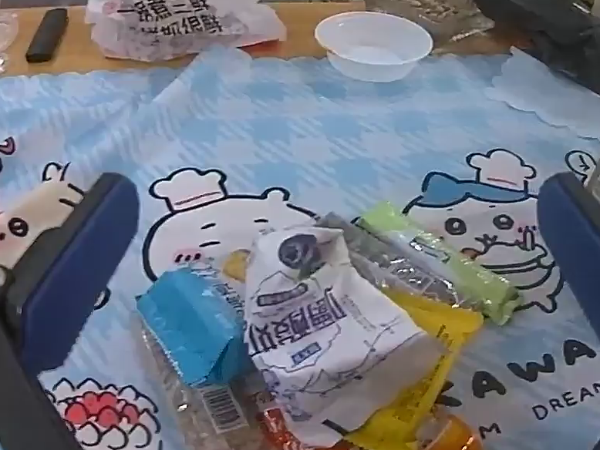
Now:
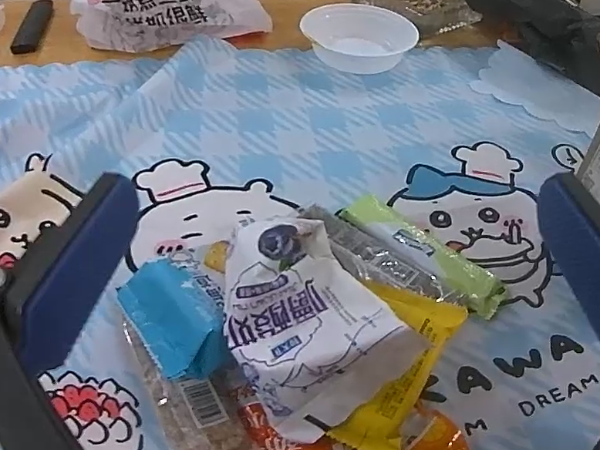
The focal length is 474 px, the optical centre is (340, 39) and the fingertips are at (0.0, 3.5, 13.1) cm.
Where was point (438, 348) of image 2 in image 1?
[454, 354]
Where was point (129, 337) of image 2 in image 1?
[148, 345]
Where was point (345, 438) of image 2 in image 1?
[363, 442]
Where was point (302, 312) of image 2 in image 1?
[321, 319]
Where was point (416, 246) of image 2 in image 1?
[431, 254]
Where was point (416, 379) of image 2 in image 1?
[433, 384]
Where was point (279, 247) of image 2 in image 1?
[299, 256]
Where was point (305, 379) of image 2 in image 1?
[324, 385]
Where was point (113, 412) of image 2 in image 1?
[133, 418]
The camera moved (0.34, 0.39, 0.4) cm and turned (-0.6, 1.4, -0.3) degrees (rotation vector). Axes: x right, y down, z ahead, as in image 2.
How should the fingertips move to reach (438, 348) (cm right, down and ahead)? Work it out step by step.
Match in image 1: (454, 354)
Lens distortion: too large to triangulate
Estimated depth ≈ 21.1 cm
Right of the camera ≈ 5.3 cm
Down from the camera ≈ 16.7 cm
Offset = (right, down, depth) − fingertips = (5.3, 16.7, 21.1) − (0.0, 3.5, 13.1) = (5.3, 13.2, 8.0) cm
Between the fingers? no
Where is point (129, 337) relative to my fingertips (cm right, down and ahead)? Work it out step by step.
Match in image 1: (148, 345)
Lens distortion: too large to triangulate
Estimated depth ≈ 22.5 cm
Right of the camera ≈ -12.9 cm
Down from the camera ≈ 18.2 cm
Offset = (right, down, depth) − fingertips = (-12.9, 18.2, 22.5) − (0.0, 3.5, 13.1) = (-12.9, 14.7, 9.4) cm
Between the fingers? no
